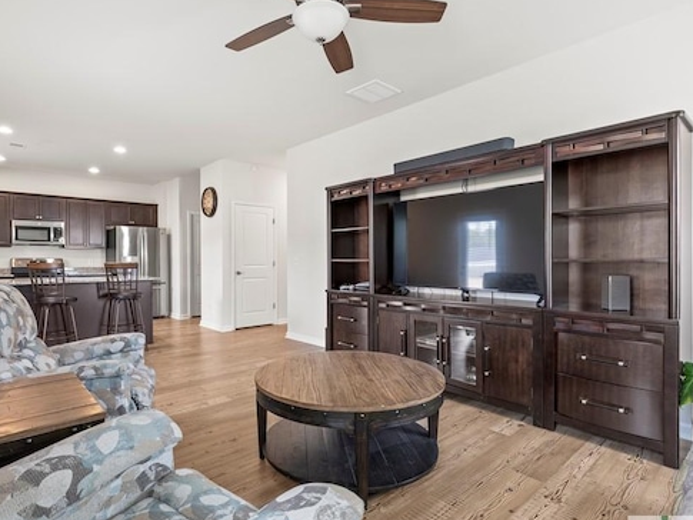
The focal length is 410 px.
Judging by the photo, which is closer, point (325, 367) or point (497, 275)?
point (325, 367)

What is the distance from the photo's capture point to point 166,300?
7914mm

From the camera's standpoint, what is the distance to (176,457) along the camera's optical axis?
2.26m

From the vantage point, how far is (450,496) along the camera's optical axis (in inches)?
78.6

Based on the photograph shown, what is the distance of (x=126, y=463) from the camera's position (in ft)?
3.48

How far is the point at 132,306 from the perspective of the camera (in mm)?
5158

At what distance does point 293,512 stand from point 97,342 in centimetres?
216

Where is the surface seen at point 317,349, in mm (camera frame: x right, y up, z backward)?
(-379, -1137, -5192)

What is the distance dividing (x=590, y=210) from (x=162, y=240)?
716 centimetres

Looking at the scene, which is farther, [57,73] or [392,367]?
[57,73]

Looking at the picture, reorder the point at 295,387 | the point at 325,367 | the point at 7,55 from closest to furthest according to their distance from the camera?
the point at 295,387 < the point at 325,367 < the point at 7,55

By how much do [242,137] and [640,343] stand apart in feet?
15.1

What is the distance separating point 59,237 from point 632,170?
7.91 m

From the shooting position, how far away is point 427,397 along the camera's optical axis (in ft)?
6.38

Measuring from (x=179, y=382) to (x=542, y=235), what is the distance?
327 cm

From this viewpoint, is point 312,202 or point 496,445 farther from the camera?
point 312,202

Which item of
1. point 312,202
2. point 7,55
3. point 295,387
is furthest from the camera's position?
point 312,202

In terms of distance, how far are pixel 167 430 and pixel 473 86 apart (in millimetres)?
3759

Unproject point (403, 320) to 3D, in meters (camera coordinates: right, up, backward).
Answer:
(0.49, -0.54, -3.67)

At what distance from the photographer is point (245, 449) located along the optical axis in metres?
2.40

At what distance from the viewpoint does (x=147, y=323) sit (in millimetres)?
5267

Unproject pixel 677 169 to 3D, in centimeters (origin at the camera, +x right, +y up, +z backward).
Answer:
(180, 49, -243)

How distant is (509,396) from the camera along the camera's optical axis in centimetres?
299
